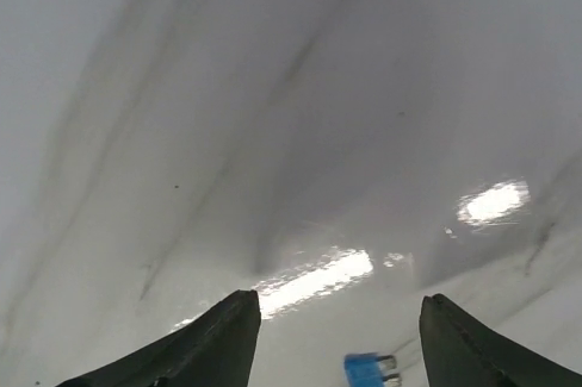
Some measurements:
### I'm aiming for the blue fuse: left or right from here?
right

